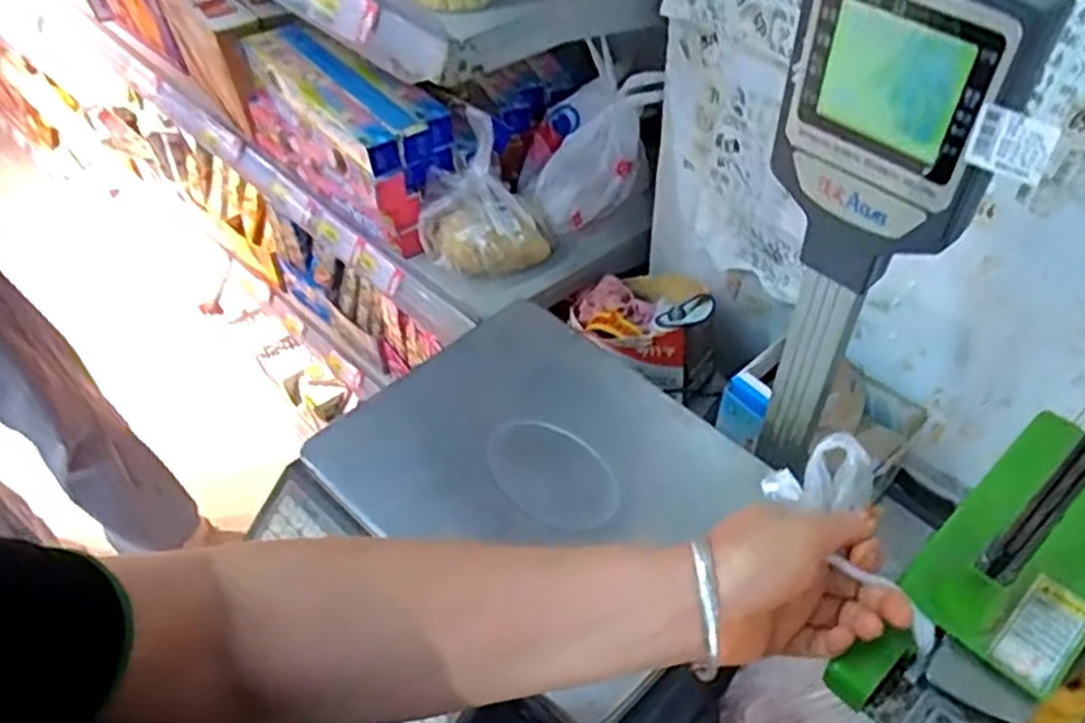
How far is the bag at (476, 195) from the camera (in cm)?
85.5
